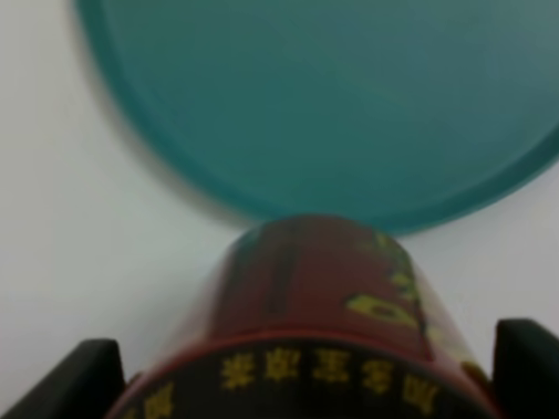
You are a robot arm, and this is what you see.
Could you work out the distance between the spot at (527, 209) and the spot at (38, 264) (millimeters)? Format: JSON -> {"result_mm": 195}
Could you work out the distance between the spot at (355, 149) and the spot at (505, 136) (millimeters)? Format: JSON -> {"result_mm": 57}
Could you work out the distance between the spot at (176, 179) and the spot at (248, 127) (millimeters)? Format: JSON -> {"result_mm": 37}
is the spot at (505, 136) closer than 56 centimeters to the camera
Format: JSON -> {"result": true}
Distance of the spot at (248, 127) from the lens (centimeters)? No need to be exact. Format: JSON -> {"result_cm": 27}
